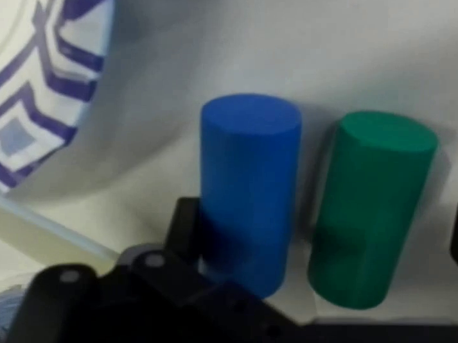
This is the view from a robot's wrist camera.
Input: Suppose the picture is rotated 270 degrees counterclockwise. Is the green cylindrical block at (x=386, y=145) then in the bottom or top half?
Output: Bottom.
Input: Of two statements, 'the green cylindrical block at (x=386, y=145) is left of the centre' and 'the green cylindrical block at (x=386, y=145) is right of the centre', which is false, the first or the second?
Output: The first.
